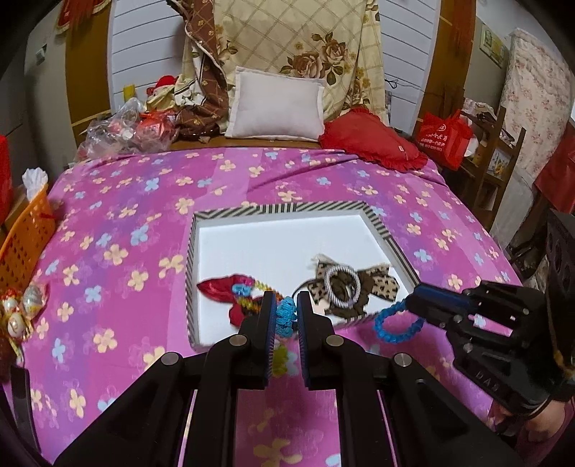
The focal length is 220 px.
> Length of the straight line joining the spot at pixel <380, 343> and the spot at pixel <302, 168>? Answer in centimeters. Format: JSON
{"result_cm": 43.1}
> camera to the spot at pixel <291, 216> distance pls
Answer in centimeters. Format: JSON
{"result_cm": 39.9}
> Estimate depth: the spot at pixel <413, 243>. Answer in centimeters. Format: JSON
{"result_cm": 40.4}
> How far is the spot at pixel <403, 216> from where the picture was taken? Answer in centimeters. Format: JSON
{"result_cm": 46.7}
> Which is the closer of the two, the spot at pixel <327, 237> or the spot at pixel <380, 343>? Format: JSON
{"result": "spot at pixel <380, 343>"}
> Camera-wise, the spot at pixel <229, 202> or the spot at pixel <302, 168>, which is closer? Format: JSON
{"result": "spot at pixel <229, 202>"}
